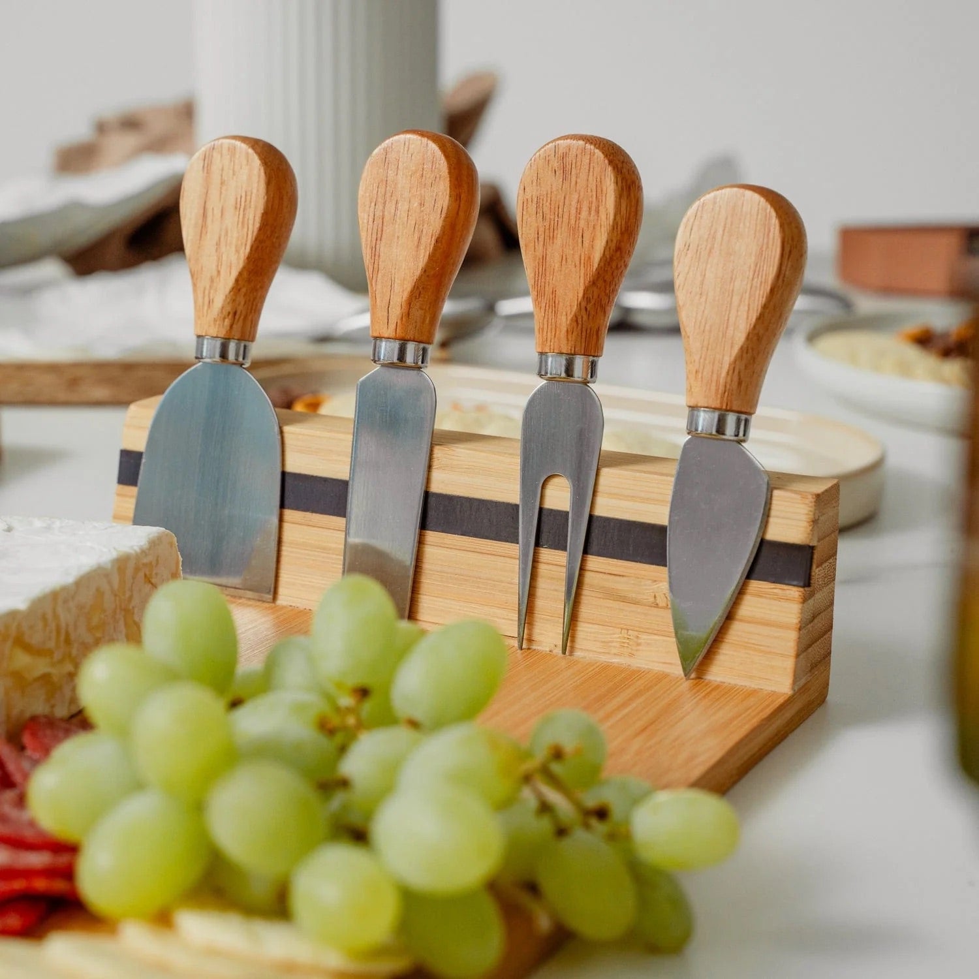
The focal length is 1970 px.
* **range the green grape at pixel (x=142, y=857) to the spot at pixel (x=447, y=451):** 17.3 cm
* **the green grape at pixel (x=142, y=857) depth from viewpoint:** 35.1 cm
* **point-to-point distance the bamboo knife holder at pixel (x=609, y=565)–the white ceramic plate at pixel (x=636, y=416):** 16.9 cm
* **farther from camera (the bamboo knife holder vs the white ceramic plate at pixel (x=636, y=416)):** The white ceramic plate
